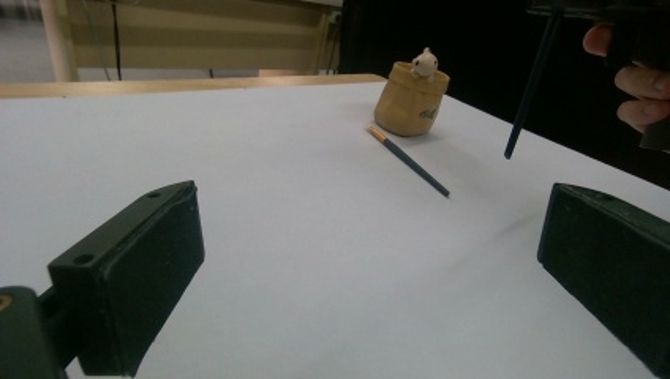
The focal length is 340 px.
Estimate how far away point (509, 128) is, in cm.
56.0
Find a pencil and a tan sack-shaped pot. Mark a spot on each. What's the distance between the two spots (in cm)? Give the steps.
Pencil: pixel (387, 142), depth ≈ 39.4 cm
Tan sack-shaped pot: pixel (410, 98), depth ≈ 41.1 cm
Offset in the image plane ≈ 6.3 cm
Depth offset = 41.1 - 39.4 = 1.7 cm
Distance = sqrt(offset in the image plane^2 + depth offset^2) = sqrt(6.3^2 + 1.7^2) = 6.5 cm
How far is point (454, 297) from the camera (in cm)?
22.1
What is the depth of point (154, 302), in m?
0.070
